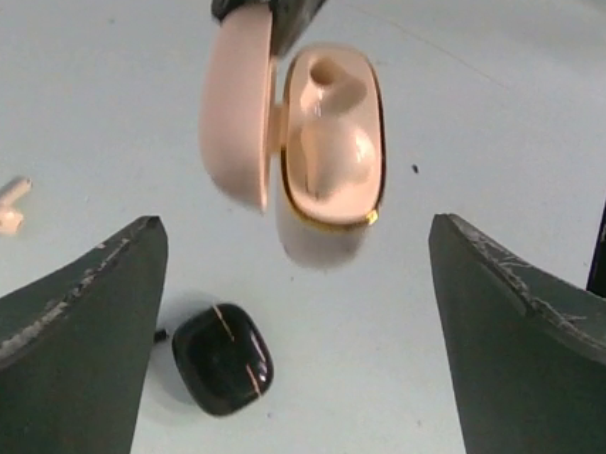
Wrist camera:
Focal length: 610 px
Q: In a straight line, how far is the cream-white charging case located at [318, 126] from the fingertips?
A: 28 millimeters.
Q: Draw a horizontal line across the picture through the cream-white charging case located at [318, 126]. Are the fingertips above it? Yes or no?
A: No.
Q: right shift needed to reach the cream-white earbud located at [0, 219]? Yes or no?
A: No.
